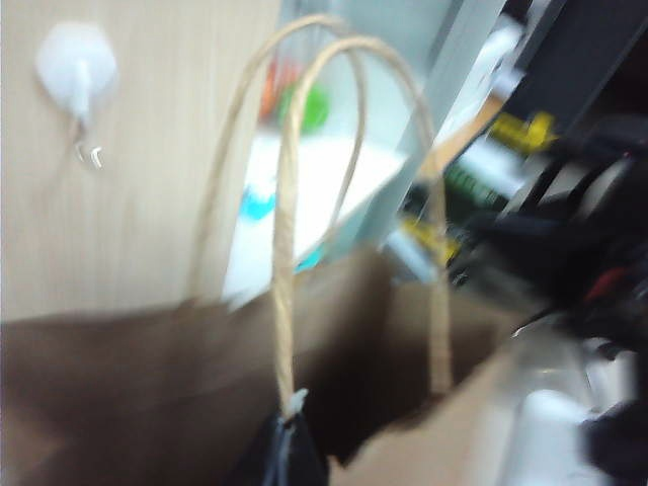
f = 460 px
the wooden board at pixel (152, 201) vs the hook at pixel (79, 75) closest: The hook
camera range to the surface at (540, 239): 11.5 inches
the surface at (580, 96) distance to camera: 56.7 inches
direct distance the hook at pixel (79, 75)–the wooden board at pixel (152, 201): 3.4 inches
measured depth of the surface at (398, 87): 29.8 inches
the surface at (274, 424) distance to camera: 3.5 inches
the surface at (477, 221) depth: 12.0 inches
the surface at (601, 326) distance from viewpoint: 10.8 inches
